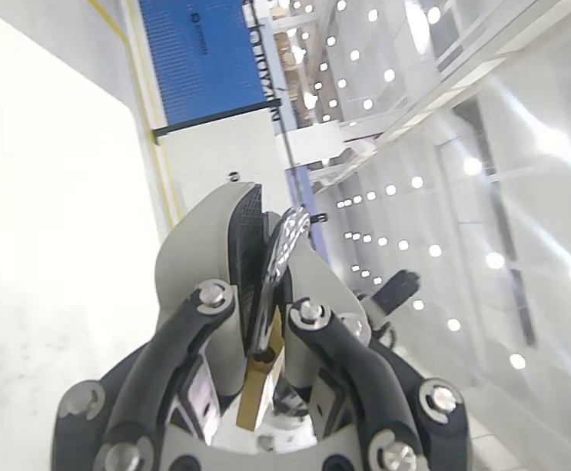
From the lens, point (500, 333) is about 719 cm away.
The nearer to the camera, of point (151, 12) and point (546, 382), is point (151, 12).
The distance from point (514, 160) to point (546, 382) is 387 cm.
